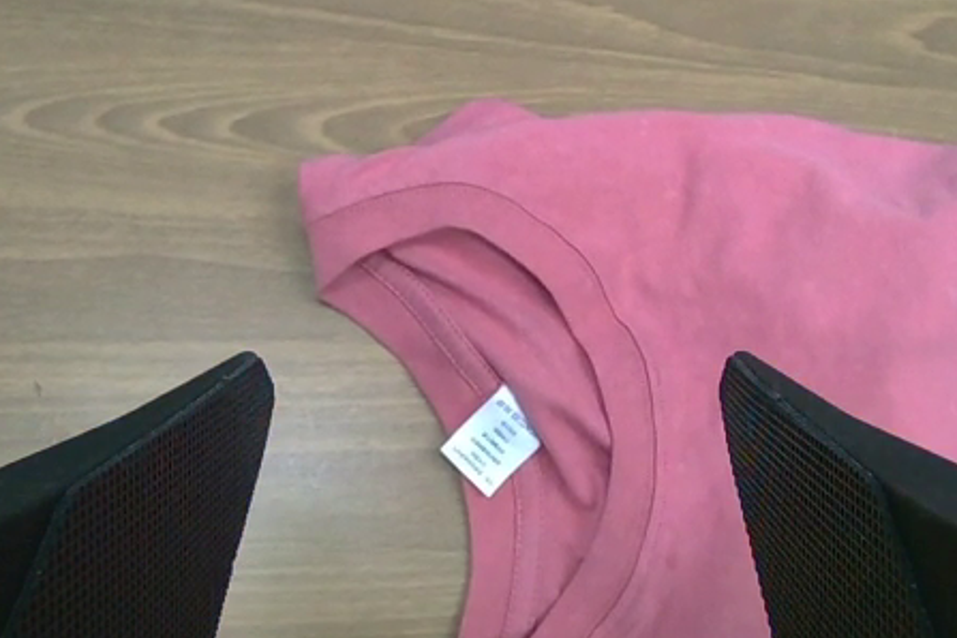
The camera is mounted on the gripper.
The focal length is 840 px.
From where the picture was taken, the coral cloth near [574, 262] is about 33.4 centimeters away.
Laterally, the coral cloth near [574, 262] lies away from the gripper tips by 2.6 centimeters right.
